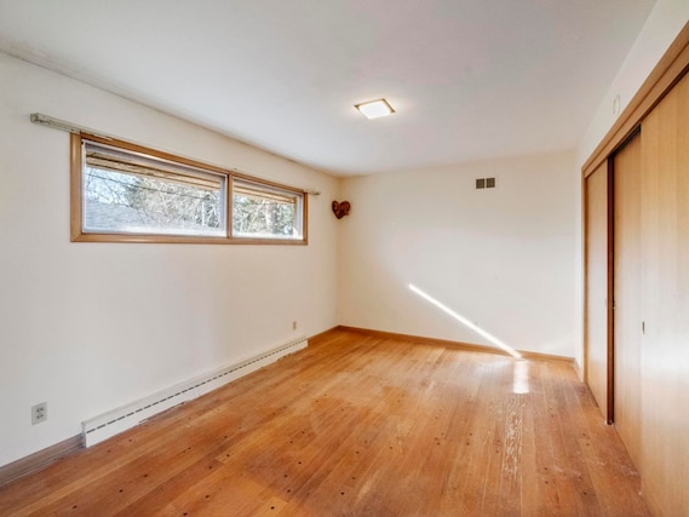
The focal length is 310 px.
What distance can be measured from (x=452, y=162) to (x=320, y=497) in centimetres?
388

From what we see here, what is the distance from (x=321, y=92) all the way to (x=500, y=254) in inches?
118

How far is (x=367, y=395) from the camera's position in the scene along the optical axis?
2926mm

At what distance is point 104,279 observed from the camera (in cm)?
230

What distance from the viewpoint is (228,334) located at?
326cm

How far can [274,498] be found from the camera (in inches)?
67.6

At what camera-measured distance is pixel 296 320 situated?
4.26 metres

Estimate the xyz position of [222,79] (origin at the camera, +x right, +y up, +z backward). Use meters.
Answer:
(-0.82, 1.20, -2.10)

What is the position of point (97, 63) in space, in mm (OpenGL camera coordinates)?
(-1525, 1205, -1949)

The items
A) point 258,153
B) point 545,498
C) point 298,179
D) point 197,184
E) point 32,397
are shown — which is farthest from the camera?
point 298,179

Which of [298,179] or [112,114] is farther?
[298,179]

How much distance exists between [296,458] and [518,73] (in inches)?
113

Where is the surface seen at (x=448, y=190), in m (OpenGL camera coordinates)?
(1.45, 0.94, -4.27)

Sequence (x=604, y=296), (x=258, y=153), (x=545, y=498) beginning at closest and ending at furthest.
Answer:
(x=545, y=498)
(x=604, y=296)
(x=258, y=153)

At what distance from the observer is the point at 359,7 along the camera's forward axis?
1443 mm

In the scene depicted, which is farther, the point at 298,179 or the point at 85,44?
the point at 298,179

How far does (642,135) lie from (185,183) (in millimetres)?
3335

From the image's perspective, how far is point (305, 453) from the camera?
2.09 m

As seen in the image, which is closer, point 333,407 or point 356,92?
point 356,92

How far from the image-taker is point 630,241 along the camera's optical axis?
6.55 feet

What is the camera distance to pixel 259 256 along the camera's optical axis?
3658 mm

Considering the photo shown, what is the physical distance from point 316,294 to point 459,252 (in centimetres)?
215

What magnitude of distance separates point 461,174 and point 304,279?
2601 mm
